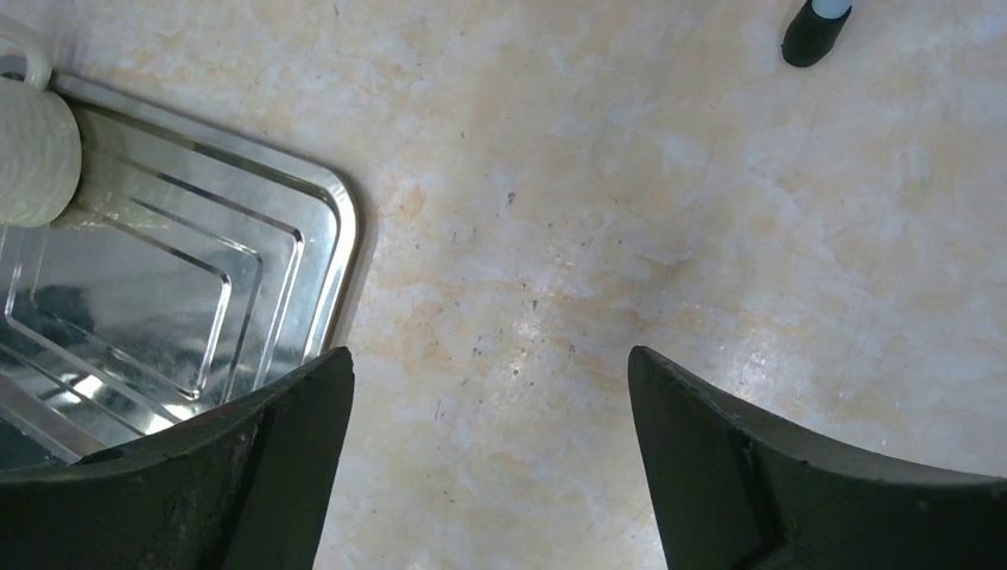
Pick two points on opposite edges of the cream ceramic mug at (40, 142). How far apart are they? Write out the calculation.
Physical span ≈ 12.5 cm
Edge pixels: (40, 40), (40, 225)
Apparent span = 225 − 40 = 185 px
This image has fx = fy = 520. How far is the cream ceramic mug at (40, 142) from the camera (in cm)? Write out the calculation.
Distance = focal length × physical span / apparent span = 520 × 12.5 / 185 = 35.1 cm
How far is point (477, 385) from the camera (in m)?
0.277
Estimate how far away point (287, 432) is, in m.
0.100
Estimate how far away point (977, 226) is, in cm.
20.8
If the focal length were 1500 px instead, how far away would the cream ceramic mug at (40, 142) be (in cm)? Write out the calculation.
Distance = focal length × physical span / apparent span = 1500 × 12.5 / 185 = 101.4 cm
